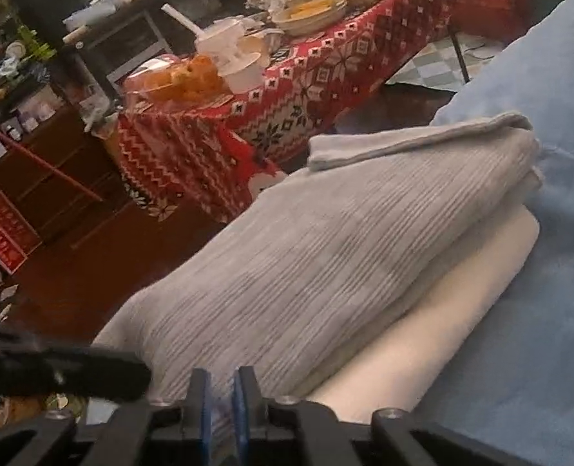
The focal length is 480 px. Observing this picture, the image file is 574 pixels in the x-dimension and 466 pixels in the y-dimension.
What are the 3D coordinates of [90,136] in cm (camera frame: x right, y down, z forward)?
(-116.2, -59.6, 265.9)

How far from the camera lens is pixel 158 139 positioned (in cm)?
143.6

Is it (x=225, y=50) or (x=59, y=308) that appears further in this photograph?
(x=59, y=308)

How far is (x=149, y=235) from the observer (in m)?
2.22

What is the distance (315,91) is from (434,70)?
3.844 ft

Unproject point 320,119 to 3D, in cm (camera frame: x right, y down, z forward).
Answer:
(9.2, -30.1, 124.6)

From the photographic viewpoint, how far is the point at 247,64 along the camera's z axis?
1.08m

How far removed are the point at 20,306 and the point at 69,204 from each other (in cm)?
73.9

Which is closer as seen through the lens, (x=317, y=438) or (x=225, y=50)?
(x=317, y=438)

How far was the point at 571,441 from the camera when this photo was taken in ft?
0.63

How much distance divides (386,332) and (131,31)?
2968 millimetres

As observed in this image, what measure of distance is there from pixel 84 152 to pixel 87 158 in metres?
0.04

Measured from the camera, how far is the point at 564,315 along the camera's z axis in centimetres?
25.8

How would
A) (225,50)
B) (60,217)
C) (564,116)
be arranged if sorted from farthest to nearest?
(60,217)
(225,50)
(564,116)

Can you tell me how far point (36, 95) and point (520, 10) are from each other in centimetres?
265.7

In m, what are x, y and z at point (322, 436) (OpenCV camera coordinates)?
(0.008, 0.041, 0.090)

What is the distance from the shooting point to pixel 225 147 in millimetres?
1109

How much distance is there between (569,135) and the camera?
0.40 metres

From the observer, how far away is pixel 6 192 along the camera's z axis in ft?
8.23

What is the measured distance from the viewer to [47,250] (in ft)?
8.62

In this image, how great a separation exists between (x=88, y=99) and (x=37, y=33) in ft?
1.80

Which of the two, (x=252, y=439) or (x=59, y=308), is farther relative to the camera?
(x=59, y=308)

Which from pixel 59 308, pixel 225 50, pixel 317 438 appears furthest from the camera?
pixel 59 308
